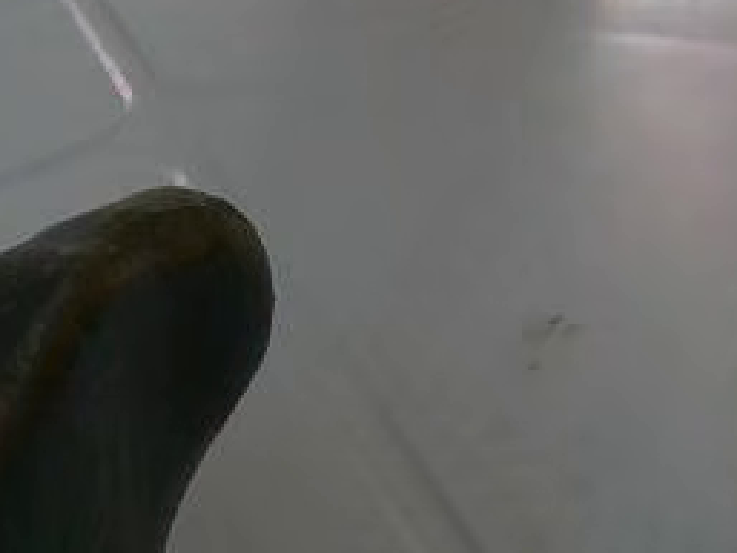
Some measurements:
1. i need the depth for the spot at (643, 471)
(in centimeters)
Somewhere near 12.0 cm.
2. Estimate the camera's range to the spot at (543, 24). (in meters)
Its depth is about 0.185 m.
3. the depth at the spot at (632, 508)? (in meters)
Approximately 0.117 m.
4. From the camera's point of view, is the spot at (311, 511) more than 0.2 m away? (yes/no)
no
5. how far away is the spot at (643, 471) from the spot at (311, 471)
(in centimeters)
roughly 3.4 cm
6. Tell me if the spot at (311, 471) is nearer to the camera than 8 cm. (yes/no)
no
